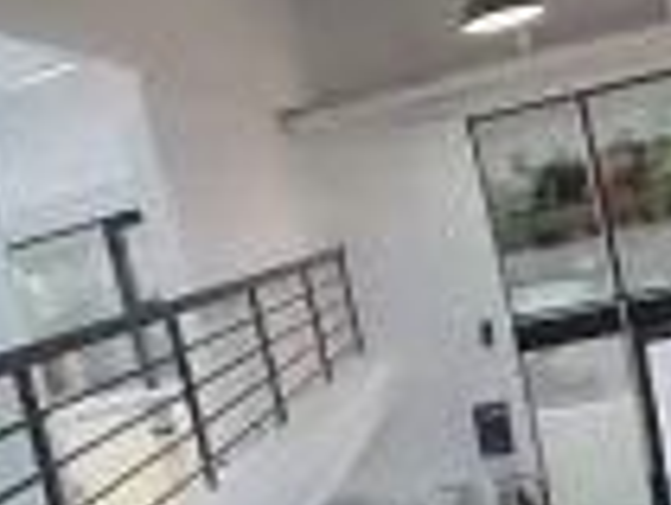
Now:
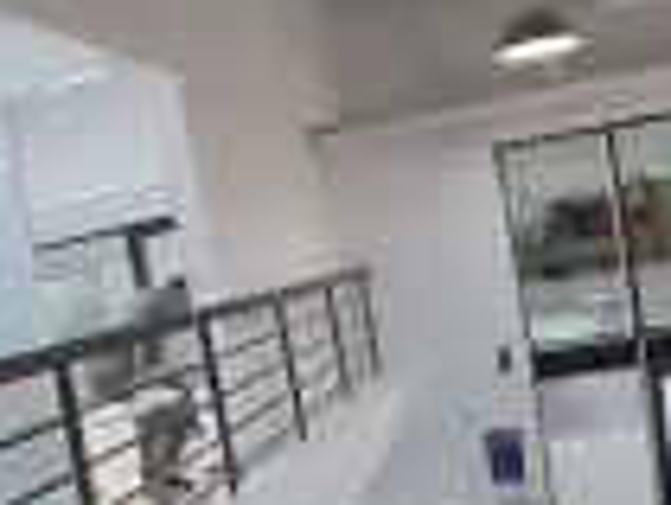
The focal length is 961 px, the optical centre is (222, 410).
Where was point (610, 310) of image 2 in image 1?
[595, 276]
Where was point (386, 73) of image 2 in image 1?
[355, 51]
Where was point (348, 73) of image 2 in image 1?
[316, 54]
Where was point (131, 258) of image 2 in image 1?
[111, 250]
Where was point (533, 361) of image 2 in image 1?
[516, 333]
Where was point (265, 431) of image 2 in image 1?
[242, 418]
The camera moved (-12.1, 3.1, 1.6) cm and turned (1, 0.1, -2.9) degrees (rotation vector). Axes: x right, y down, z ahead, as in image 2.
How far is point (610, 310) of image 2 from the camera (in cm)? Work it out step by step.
Match in image 1: (595, 276)
Lens distortion: too large to triangulate
Depth ≈ 728.2 cm
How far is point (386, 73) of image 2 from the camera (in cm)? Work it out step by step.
Match in image 1: (355, 51)
Lens distortion: too large to triangulate
Depth ≈ 717.2 cm
